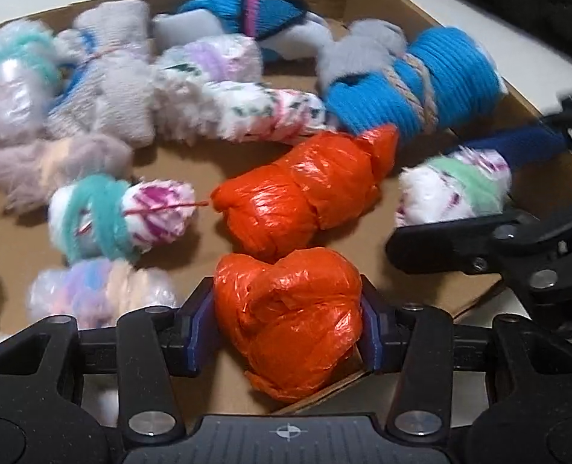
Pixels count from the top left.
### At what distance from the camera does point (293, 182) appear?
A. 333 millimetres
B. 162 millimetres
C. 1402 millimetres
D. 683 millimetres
B

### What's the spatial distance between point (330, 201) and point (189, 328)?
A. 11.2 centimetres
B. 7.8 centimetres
B

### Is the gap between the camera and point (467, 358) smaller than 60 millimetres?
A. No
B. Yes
A

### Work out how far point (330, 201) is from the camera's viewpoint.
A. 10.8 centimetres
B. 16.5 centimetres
B

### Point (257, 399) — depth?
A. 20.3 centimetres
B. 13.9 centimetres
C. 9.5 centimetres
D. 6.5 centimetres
B

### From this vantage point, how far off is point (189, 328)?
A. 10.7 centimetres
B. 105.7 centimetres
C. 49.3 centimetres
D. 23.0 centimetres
A

